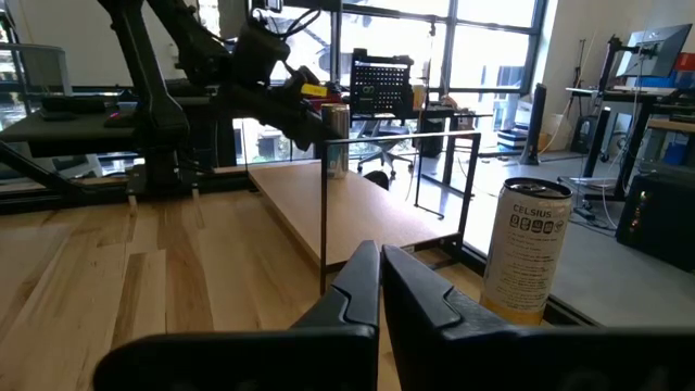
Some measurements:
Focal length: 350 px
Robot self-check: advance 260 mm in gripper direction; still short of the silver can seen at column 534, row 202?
No.
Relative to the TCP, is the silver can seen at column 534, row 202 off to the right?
Yes.
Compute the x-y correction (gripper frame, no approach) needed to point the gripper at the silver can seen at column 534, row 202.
Right: 134 mm; down: 47 mm.
